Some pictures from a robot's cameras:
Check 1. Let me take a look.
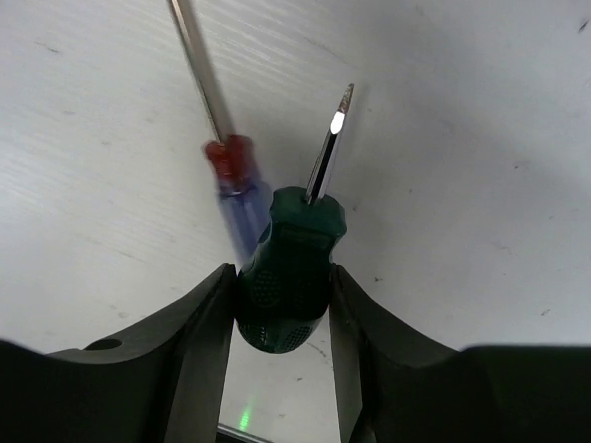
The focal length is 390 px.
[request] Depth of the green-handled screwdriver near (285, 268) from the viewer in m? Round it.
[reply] 0.12
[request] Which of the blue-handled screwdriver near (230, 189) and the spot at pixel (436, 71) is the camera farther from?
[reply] blue-handled screwdriver near (230, 189)
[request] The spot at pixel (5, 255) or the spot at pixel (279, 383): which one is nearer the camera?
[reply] spot at pixel (5, 255)
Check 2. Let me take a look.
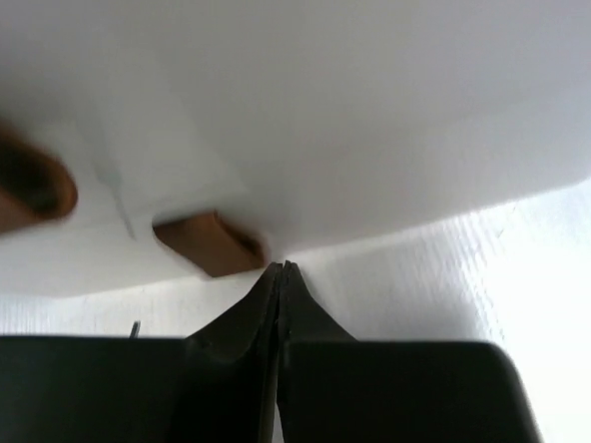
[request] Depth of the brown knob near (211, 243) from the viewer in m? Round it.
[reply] 0.12
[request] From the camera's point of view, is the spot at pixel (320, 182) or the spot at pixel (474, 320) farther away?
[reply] spot at pixel (474, 320)
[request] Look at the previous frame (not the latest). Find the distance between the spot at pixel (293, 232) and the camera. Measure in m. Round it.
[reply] 0.12
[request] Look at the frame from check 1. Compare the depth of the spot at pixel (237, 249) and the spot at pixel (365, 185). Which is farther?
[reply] spot at pixel (237, 249)
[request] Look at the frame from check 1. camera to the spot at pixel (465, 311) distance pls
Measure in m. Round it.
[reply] 0.18
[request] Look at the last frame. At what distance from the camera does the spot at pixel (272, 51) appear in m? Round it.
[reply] 0.06
